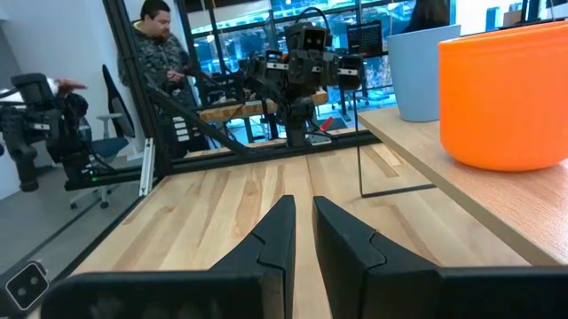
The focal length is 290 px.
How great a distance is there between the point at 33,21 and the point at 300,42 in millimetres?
4169

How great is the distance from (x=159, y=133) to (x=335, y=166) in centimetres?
44.8

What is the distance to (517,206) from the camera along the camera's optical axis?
0.528ft

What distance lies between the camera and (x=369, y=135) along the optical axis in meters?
0.77

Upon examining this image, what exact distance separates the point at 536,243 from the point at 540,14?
5054mm

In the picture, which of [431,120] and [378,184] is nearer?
[431,120]

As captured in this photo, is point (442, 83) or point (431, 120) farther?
point (431, 120)

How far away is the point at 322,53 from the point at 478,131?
1.310ft

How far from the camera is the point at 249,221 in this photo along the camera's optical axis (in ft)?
1.59

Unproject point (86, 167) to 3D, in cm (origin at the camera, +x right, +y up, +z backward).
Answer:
(-54.1, -2.2, -79.4)

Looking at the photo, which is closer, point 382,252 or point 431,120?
point 382,252

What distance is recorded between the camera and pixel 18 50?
3.33 meters

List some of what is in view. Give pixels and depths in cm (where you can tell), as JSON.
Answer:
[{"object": "dark jacket", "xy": [164, 44]}, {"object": "office chair", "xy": [111, 120], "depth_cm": 320.3}]

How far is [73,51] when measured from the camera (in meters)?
3.37

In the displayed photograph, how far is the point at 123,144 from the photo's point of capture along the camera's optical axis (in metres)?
3.11

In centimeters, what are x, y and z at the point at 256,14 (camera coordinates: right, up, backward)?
(-37.6, 215.8, -429.2)

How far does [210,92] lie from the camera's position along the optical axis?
6.745 ft

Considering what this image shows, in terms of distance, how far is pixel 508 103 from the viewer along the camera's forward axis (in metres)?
0.17
